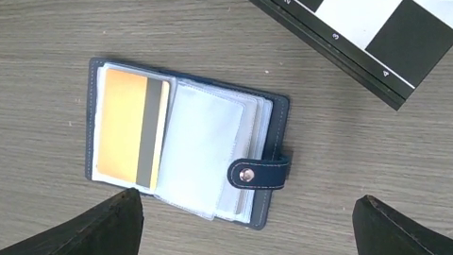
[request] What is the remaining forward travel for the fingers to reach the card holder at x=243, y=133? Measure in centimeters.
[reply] 12 cm from the fingertips.
